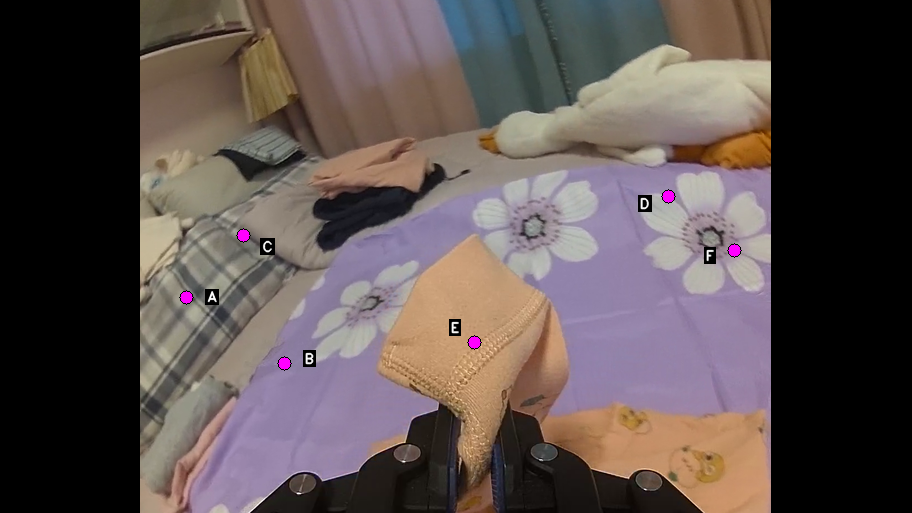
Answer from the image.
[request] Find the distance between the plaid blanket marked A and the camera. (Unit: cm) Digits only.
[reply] 62.4
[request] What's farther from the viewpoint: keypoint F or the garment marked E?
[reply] keypoint F
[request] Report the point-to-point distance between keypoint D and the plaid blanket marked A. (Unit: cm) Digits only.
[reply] 100.8
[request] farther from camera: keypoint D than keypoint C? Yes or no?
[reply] No.
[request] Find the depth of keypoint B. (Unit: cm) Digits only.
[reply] 52.5
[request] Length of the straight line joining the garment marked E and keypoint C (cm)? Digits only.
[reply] 98.9
